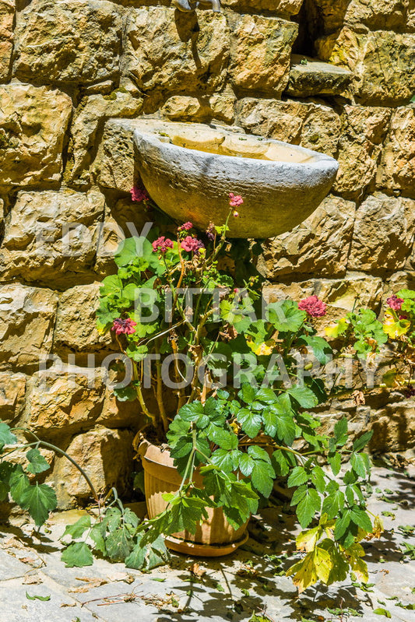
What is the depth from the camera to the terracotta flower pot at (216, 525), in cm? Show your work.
Edges: (133, 442), (246, 541)
Real span across the line of sight ≈ 38.6 cm
Span in pixels = sqrt((246 - 133)^2 + (541 - 442)^2) = 150 px
Focal length ≈ 1940 px
Distance = focal length * real span / span in pixels = 1940 * 38.6 / 150 = 499.2 cm
